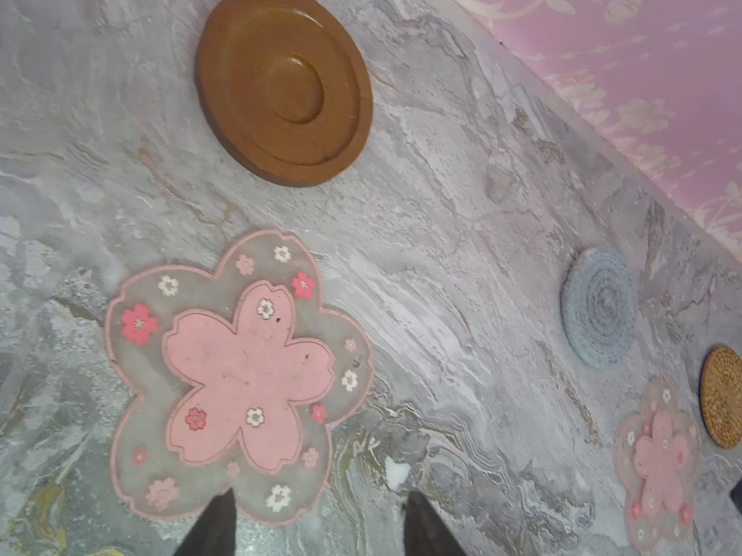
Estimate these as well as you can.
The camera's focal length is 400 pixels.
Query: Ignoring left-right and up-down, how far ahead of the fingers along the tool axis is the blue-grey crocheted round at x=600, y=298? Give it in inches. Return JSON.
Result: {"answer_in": 9.9}
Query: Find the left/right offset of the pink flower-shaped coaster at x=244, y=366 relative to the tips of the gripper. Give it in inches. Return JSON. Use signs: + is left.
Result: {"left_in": 1.6}
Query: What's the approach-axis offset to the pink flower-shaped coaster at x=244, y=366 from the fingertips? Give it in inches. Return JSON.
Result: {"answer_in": 4.7}
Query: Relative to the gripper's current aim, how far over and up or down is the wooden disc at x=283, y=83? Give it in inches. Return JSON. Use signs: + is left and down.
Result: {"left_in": 0.7, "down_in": -3.3}
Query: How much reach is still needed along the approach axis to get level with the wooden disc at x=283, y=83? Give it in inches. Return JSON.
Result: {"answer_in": 7.9}
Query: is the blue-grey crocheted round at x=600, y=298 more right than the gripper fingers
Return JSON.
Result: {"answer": true}
